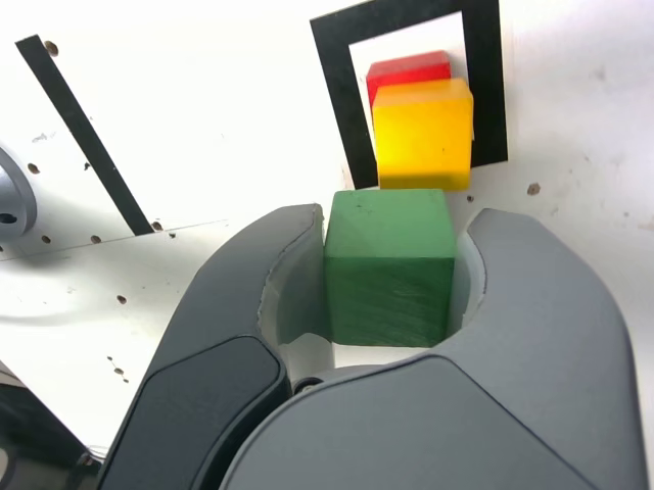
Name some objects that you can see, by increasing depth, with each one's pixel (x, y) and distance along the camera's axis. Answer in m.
- yellow block: [423, 130], 0.163 m
- red block: [432, 65], 0.188 m

